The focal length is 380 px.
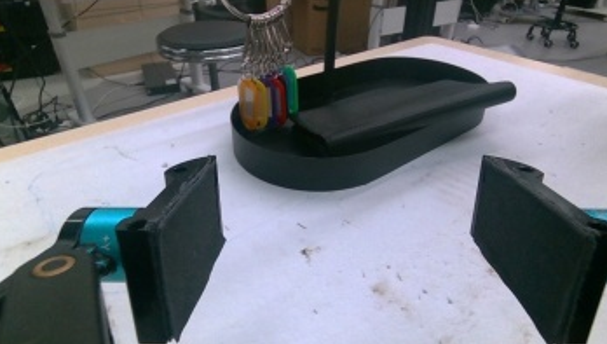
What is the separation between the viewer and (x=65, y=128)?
1706 millimetres

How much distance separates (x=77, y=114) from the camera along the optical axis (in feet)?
5.439

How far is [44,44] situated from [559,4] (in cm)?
365.6

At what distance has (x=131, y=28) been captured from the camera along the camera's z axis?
171.2cm

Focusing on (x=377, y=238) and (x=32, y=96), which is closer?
(x=377, y=238)

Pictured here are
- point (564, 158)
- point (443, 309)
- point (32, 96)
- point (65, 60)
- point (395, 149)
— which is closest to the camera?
point (443, 309)

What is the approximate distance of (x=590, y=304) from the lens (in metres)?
0.070

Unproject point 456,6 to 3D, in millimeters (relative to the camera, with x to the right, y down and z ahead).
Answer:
(977, -1059, 2390)

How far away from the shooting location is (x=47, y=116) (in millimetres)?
1778

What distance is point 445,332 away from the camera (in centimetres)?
19.1

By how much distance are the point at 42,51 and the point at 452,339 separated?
267.5cm

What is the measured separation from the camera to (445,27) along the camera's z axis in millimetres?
2548

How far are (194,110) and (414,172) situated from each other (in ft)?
0.804

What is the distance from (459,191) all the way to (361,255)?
10.9cm

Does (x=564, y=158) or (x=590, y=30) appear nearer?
(x=564, y=158)

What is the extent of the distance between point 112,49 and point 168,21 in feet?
0.940

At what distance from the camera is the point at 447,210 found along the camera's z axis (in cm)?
27.3

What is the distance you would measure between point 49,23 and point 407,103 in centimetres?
161.2

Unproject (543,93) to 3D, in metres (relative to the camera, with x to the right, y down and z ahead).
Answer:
(0.299, -0.098, 0.461)

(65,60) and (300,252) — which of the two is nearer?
(300,252)

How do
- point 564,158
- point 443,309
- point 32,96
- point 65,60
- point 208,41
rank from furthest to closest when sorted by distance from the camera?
point 32,96
point 65,60
point 208,41
point 564,158
point 443,309

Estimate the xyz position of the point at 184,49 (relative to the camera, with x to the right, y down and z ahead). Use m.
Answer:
(-0.334, -0.342, 1.073)

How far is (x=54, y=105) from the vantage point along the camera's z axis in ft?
6.017
